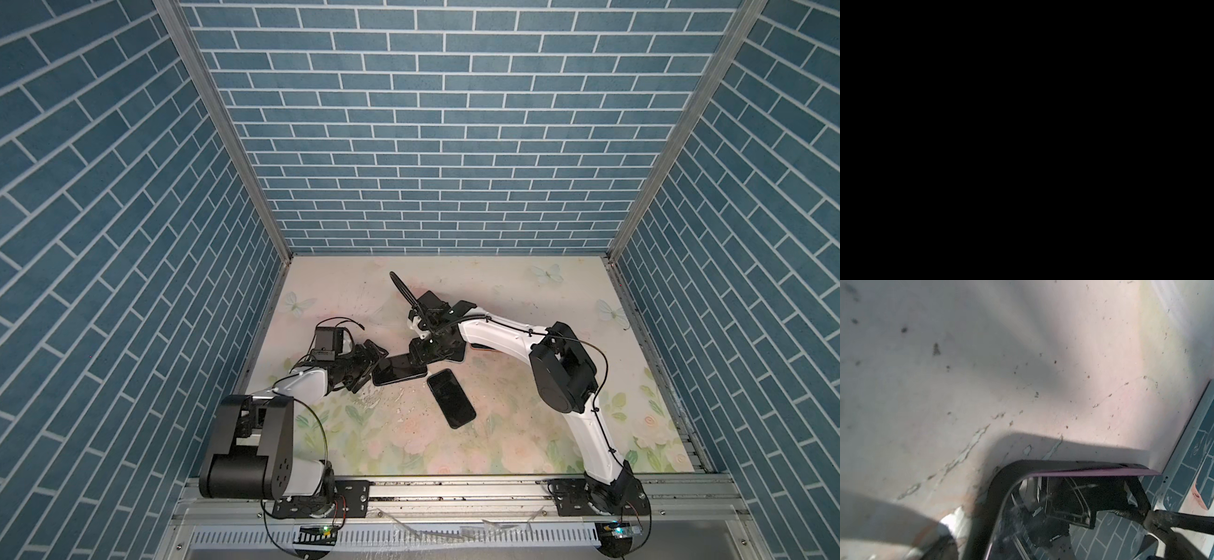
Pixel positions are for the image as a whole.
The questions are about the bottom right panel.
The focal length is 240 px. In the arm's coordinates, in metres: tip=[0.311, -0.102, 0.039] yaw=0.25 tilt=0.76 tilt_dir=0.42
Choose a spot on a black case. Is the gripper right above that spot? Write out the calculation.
Black case: pixel (995, 486)
Spot straight below the gripper: (1022, 511)
Gap right in the image ~ -0.010 m
Gap up in the image ~ 0.016 m
Image right, in the arm's axes = (cos(yaw), sin(yaw)) = (cos(0.25), sin(0.25)) = (0.969, 0.247)
Image up, in the arm's axes = (-sin(yaw), cos(yaw)) = (-0.247, 0.969)
Move = gap right * image right + gap up * image up = -0.010 * (0.969, 0.247) + 0.016 * (-0.247, 0.969) = (-0.014, 0.013) m
Goal = tip + move = (0.311, -0.102) + (-0.014, 0.013) = (0.297, -0.089) m
Distance to move = sqrt((-0.014)**2 + 0.013**2) = 0.019 m
Lined up (within 0.02 m)? 0.019 < 0.02, so yes
